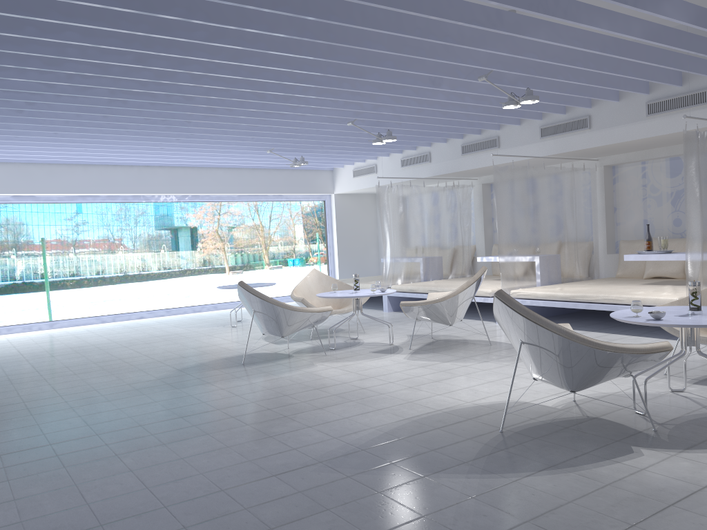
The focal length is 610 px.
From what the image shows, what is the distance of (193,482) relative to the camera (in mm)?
2780

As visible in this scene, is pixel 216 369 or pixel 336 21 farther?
pixel 216 369

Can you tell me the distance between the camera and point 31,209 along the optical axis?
10456 mm

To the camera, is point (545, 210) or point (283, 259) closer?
point (545, 210)

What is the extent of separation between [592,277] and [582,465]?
5923 millimetres

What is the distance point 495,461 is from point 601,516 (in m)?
0.65

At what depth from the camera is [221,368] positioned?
543 centimetres

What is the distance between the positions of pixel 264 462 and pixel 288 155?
23.6 ft

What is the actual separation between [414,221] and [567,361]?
632cm

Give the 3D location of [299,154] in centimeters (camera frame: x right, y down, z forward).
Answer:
(-86, -175, 973)

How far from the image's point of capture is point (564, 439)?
3.08 m

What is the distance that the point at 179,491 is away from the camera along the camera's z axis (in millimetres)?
2686

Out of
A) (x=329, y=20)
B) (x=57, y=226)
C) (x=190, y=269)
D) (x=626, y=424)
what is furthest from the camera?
(x=190, y=269)

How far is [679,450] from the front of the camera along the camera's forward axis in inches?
112

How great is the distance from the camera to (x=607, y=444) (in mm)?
2975

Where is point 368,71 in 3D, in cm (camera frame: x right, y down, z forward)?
(13, -169, 533)

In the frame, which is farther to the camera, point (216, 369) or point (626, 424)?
point (216, 369)

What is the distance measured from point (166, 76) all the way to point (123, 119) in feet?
5.75

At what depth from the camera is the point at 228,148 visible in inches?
342

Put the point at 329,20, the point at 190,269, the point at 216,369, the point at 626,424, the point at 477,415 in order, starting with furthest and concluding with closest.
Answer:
the point at 190,269 > the point at 216,369 > the point at 329,20 > the point at 477,415 > the point at 626,424

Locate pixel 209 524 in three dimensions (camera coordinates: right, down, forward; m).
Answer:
(-0.55, 1.00, 2.35)

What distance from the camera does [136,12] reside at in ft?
11.7

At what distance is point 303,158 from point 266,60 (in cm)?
425
